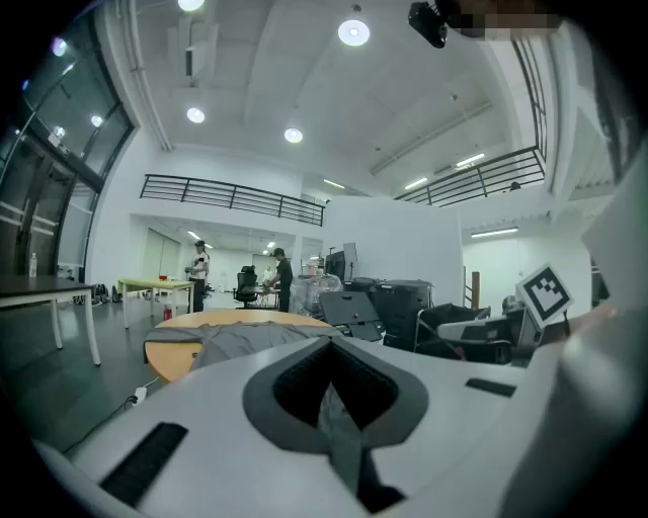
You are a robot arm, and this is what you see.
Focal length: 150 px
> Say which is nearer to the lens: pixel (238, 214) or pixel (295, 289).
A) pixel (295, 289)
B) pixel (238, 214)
A)
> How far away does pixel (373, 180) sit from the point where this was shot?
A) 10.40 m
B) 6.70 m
B)
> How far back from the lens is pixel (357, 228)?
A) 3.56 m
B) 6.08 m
A)
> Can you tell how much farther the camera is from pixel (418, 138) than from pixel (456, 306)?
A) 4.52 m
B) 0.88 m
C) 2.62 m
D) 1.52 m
C)
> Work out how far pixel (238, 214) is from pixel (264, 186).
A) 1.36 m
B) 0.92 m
A)
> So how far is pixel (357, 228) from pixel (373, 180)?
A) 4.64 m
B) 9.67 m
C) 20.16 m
A)
